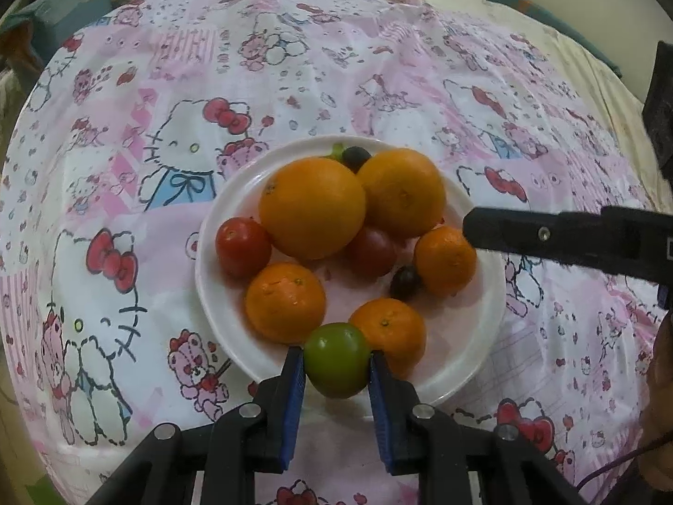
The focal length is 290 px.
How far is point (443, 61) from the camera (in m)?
0.295
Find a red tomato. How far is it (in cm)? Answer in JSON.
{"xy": [241, 241], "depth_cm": 13.9}
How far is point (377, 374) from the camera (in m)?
0.104
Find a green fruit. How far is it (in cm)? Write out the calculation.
Pixel: (336, 350)
Edges: (337, 323), (337, 398)
Apparent span = 398 - 323 = 75 px
Real span ~ 3.2 cm
Distance = focal length * real span / apparent span = 290 * 3.2 / 75 = 12.4 cm
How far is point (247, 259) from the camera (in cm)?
14.3
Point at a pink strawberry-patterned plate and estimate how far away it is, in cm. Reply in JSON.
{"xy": [462, 325], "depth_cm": 17.0}
